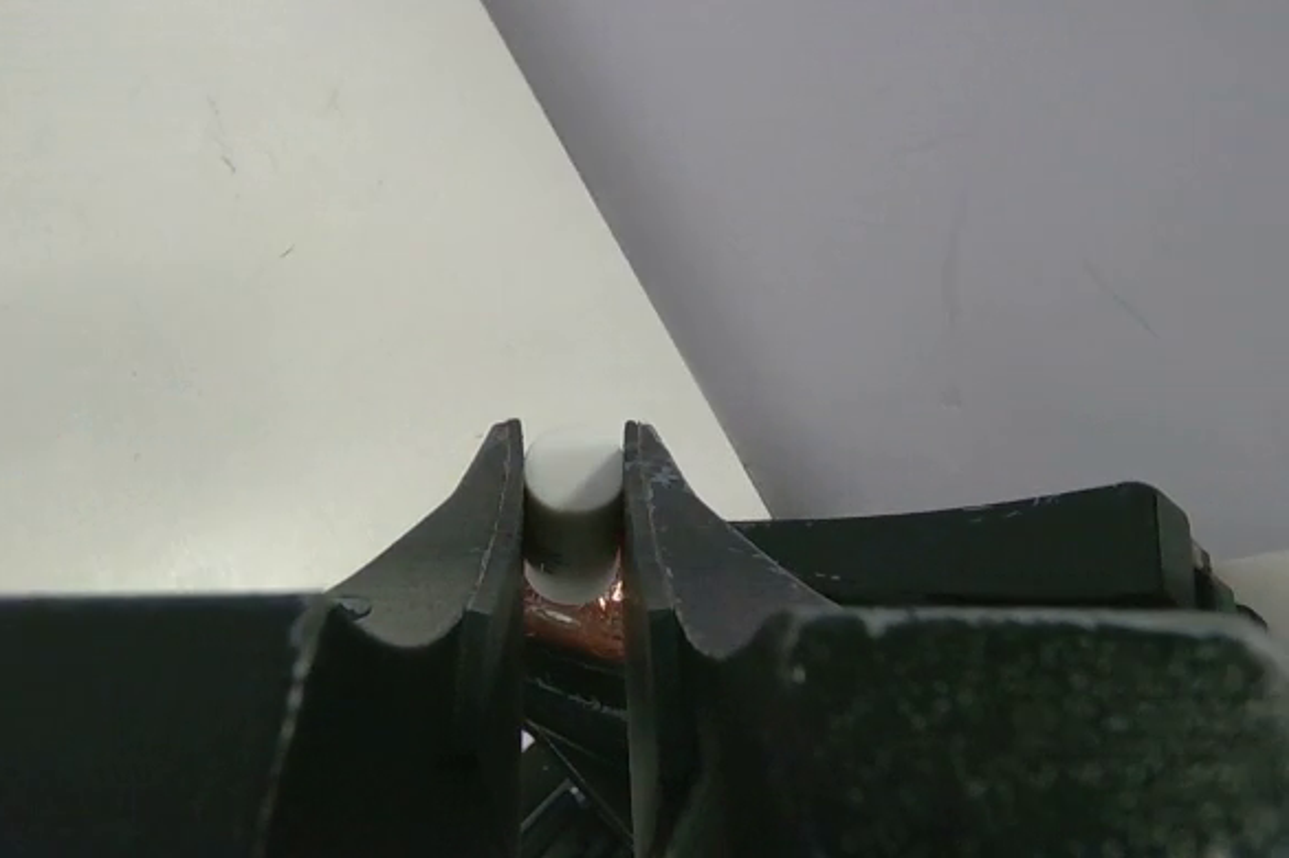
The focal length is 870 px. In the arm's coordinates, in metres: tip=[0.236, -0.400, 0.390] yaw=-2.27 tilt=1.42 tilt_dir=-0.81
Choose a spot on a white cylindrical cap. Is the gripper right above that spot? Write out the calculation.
White cylindrical cap: pixel (573, 463)
Going straight down, the gripper lands at: (144, 676)
Offset right in the picture ≈ -0.012 m, ignoring height (the point only appears right of the landing spot because of the viewpoint)
Offset up in the picture ≈ -0.011 m, ignoring height (the point only appears above the landing spot because of the viewpoint)
Picture right, in the arm's axes = (cos(yaw), sin(yaw)) = (cos(-2.27), sin(-2.27)) = (-0.644, -0.765)
Picture up, in the arm's axes = (-sin(yaw), cos(yaw)) = (0.765, -0.644)
Move = offset right × picture right + offset up × picture up = -0.012 × (-0.644, -0.765) + (-0.011) × (0.765, -0.644) = (-0.001, 0.016) m
Goal = tip + move = (0.236, -0.400) + (-0.001, 0.016) = (0.235, -0.384) m
Length of the move = √((-0.001)² + 0.016²) = 0.016 m
Lined up (within 0.02 m)? 0.016 < 0.02, so yes
